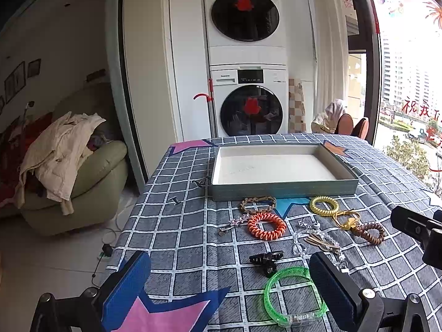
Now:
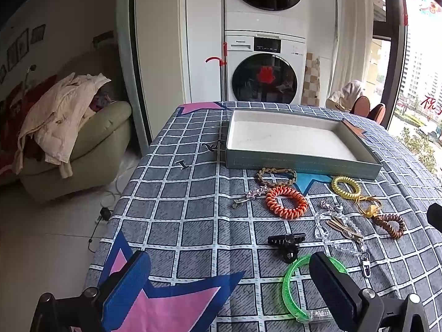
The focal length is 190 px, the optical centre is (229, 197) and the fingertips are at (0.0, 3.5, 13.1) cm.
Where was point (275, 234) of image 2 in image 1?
[256, 254]
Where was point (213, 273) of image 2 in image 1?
[204, 289]
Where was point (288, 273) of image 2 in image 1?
[268, 286]
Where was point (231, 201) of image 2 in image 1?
[217, 229]
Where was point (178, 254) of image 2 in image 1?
[173, 276]
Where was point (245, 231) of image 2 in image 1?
[229, 253]
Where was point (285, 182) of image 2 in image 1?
[265, 208]
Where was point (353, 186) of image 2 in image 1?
[331, 204]
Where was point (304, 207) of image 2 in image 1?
[282, 229]
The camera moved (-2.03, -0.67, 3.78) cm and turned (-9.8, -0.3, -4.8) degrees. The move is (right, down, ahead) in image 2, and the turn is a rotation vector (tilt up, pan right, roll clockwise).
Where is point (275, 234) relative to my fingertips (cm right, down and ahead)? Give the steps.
Same point in image 1: (256, 254)
Lens distortion: small
Without the rotation = (256, 254) rotated by (9.8, 0.3, 4.8) degrees = (253, 222)
Shift in x = 253 - 275 = -22 px
Pixels from centre = 253 - 229 = 24 px
Depth = (focal length * move right - pixels from centre * move ahead) / shift = (190 * (-2.03) - 24 * 3.78) / (-22) = (-385.7 - 90.72) / (-22) = -476.42 / (-22) = 21.7 cm
Right of the camera ≈ 5.5 cm
Down from the camera ≈ 4.4 cm
Offset = (right, down, depth) - fingertips = (5.5, 4.4, 21.7) - (0.0, 3.5, 13.1) = (5.5, 0.9, 8.6) cm
Would closing now pinch that exact spot? no
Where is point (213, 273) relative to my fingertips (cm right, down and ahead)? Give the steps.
Same point in image 1: (204, 289)
Lens distortion: too large to triangulate
Estimated depth ≈ 17.6 cm
Right of the camera ≈ -1.5 cm
Down from the camera ≈ 7.4 cm
Offset = (right, down, depth) - fingertips = (-1.5, 7.4, 17.6) - (0.0, 3.5, 13.1) = (-1.5, 3.9, 4.5) cm
Would closing now pinch that exact spot? no
